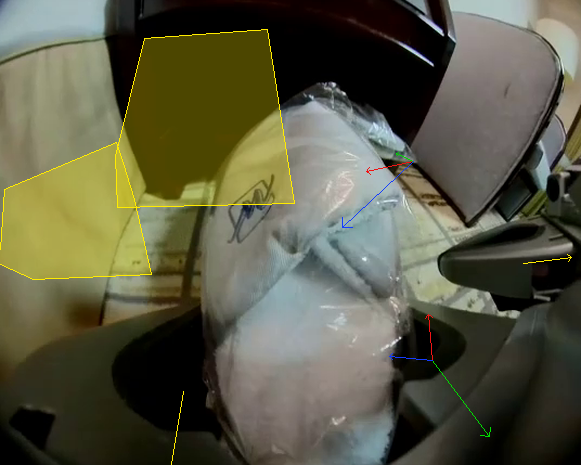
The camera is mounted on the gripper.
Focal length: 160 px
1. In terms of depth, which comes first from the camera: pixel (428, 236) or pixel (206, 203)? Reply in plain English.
pixel (206, 203)
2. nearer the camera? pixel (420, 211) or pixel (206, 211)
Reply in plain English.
Pixel (206, 211) is in front.
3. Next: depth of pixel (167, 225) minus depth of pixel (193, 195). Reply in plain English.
-5.0 cm, approximately.
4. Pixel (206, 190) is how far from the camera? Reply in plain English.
30.4 cm from the camera.
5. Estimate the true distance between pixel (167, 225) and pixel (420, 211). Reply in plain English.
They're about 59.9 cm apart.
